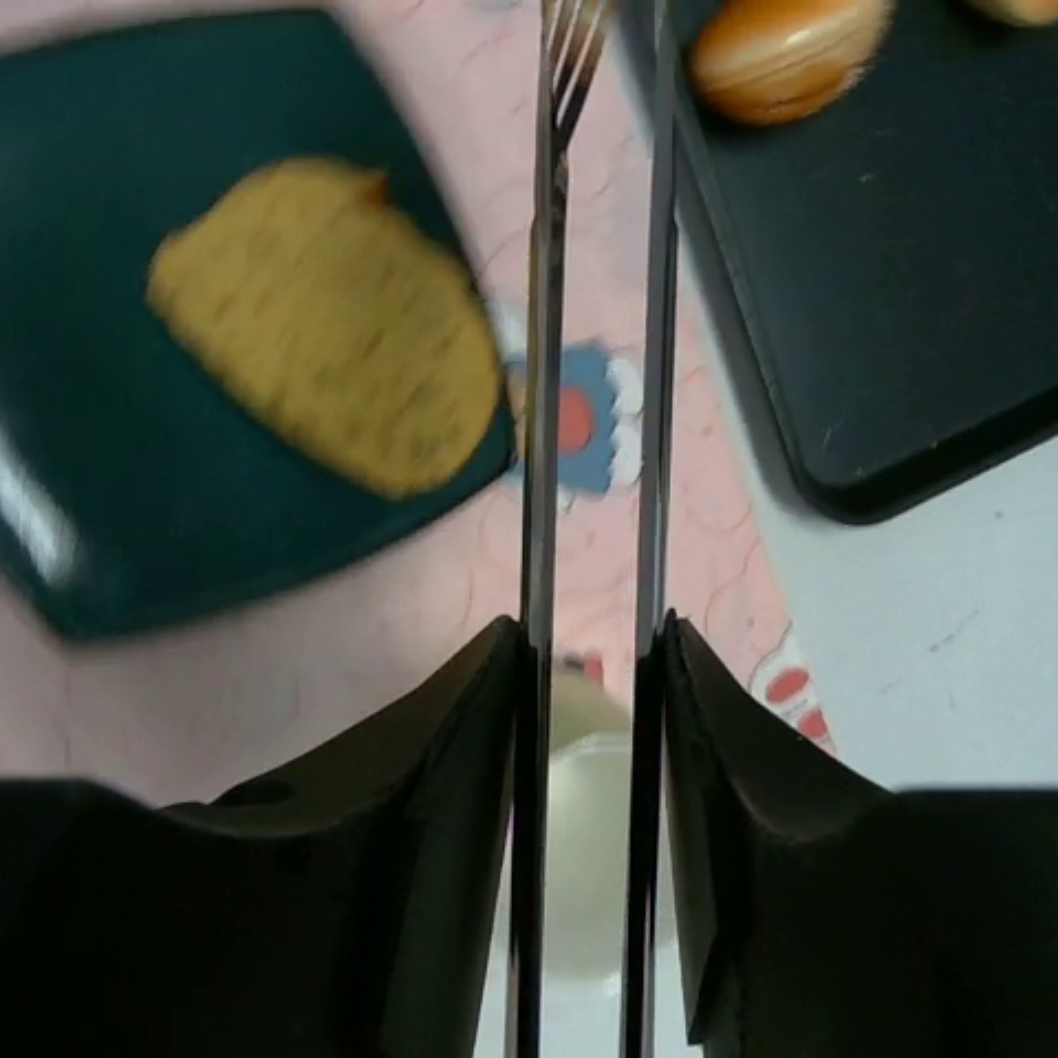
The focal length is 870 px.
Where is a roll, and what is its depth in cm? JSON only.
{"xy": [783, 49], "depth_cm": 30.7}
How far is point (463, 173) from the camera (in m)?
0.321
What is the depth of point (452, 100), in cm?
31.6
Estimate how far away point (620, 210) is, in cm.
34.3
